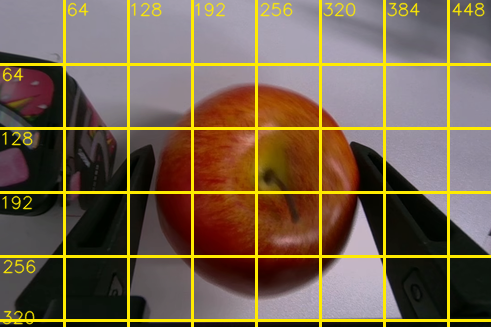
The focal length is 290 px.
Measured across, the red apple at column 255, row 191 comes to 6.5 centimetres.
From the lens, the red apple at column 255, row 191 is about 9.3 centimetres away.
